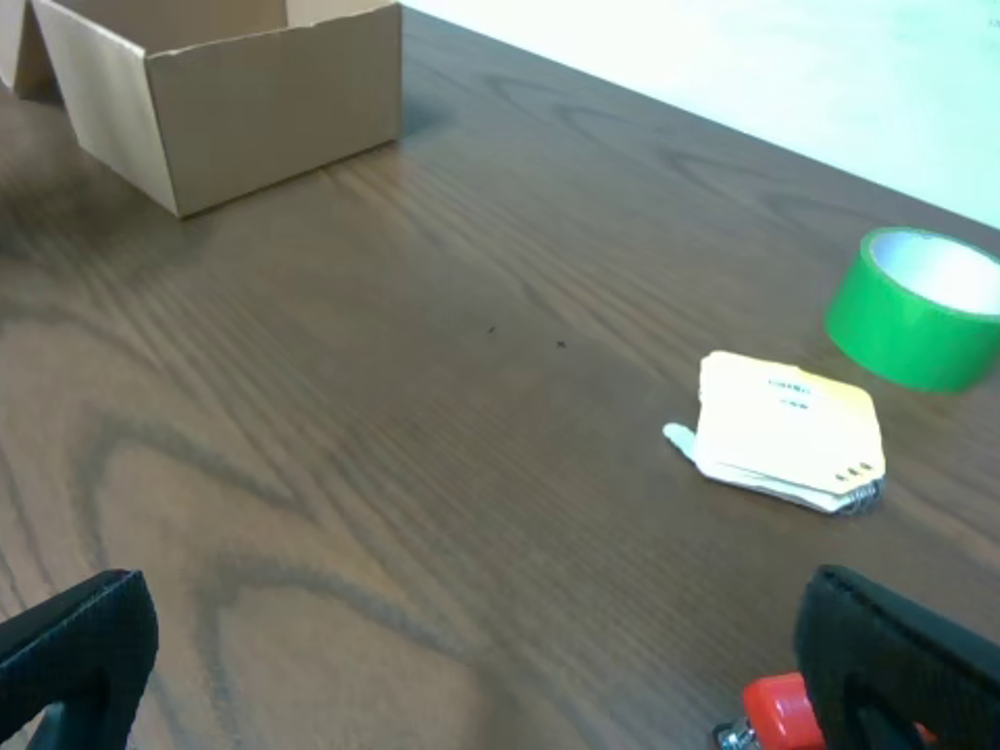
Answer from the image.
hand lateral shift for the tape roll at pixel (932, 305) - Right: 22.9 centimeters.
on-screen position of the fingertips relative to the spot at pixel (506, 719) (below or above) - Above.
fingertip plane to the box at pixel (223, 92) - 35.5 centimeters.
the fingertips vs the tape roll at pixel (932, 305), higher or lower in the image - Lower.
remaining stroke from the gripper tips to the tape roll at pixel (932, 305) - 24.9 centimeters.
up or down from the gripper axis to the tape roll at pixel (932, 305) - Down.
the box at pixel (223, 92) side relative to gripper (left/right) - Left.
